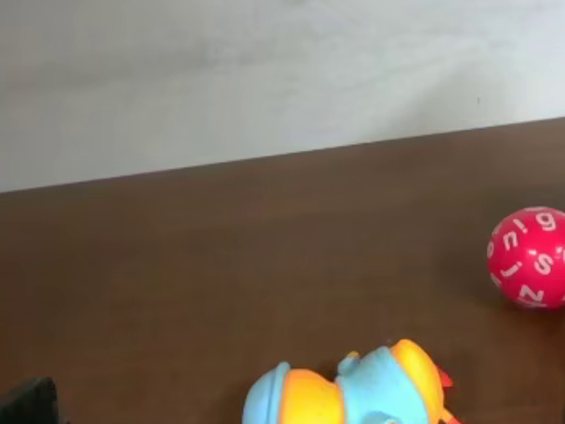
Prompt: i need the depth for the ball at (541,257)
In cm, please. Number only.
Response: 30.6

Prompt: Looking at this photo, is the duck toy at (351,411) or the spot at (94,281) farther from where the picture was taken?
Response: spot at (94,281)

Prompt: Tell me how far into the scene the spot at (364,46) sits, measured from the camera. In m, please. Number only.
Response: 0.570

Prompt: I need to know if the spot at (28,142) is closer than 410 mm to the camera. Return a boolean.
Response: False

